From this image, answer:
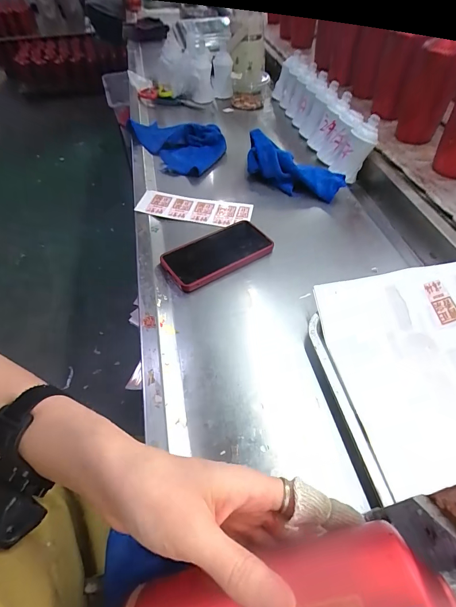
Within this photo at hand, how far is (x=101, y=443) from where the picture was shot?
0.691 ft

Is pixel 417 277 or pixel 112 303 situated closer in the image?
pixel 417 277

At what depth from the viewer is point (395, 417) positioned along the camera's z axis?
1.327 feet

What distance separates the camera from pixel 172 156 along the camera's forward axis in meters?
0.710

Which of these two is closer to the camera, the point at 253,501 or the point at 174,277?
the point at 253,501

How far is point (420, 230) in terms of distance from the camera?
2.059 feet

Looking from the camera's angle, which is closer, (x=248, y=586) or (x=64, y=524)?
(x=248, y=586)

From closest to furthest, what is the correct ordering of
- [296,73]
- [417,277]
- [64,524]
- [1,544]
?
[1,544] < [64,524] < [417,277] < [296,73]

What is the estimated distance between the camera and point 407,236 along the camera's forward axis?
0.638 metres

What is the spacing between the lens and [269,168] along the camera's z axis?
667 mm

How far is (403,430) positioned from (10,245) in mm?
1740

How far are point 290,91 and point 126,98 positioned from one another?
1312mm

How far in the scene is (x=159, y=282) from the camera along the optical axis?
1.574 ft

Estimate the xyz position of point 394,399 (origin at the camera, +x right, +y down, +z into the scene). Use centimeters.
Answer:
(20.5, 11.8, 40.8)

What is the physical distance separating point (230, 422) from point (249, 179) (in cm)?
51.6

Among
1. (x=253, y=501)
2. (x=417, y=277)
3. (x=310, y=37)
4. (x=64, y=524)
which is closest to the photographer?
(x=253, y=501)

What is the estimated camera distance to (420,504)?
0.755ft

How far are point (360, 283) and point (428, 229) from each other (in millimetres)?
298

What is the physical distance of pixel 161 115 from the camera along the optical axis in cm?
91.2

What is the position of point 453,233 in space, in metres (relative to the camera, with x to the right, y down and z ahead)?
(0.362, -0.112, 0.532)

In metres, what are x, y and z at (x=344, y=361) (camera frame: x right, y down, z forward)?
(0.148, 0.073, 0.419)

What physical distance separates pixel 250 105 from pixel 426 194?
0.619 meters

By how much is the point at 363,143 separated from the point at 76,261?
4.189 feet
